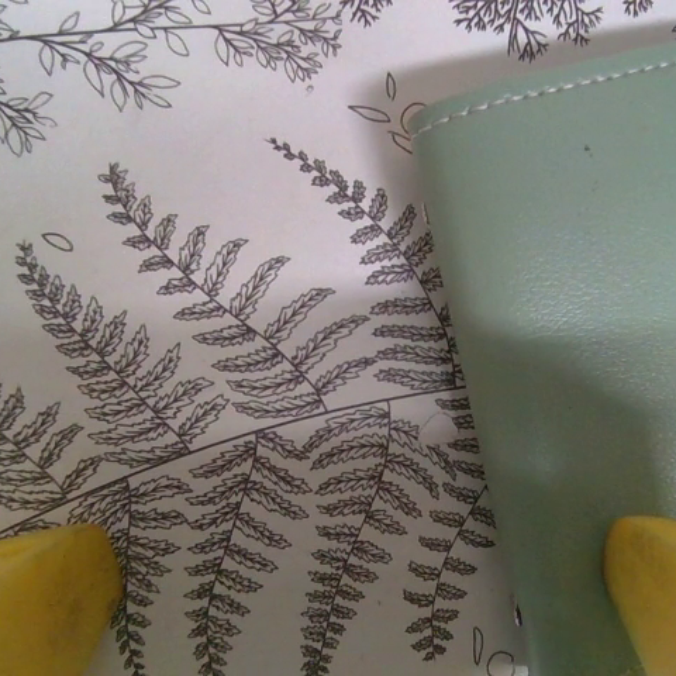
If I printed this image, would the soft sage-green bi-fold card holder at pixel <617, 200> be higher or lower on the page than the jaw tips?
higher
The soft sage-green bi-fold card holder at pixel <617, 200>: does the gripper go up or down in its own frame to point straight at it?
up
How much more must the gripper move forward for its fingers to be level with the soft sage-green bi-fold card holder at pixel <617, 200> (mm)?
21 millimeters
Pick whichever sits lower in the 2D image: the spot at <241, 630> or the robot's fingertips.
the spot at <241, 630>
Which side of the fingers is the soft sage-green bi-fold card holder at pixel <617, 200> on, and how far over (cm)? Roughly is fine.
right: 4 centimeters
